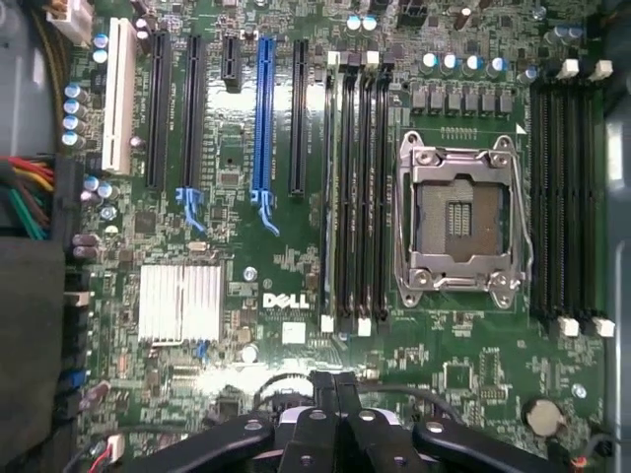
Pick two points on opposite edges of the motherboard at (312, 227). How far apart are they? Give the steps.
True span ~ 30.8 cm
Edge pixels: (82, 228), (604, 227)
Span in pixels = sqrt((604 - 82)**2 + (228 - 227)**2) = 522 px
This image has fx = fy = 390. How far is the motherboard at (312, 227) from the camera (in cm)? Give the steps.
Depth = focal length * true span / span in pixels = 390 * 30.8 / 522 = 23.0 cm
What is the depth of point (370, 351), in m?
0.225
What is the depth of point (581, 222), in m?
0.231
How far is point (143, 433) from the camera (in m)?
0.220
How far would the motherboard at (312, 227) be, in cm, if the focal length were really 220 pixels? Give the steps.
Depth = focal length * true span / span in pixels = 220 * 30.8 / 522 = 13.0 cm
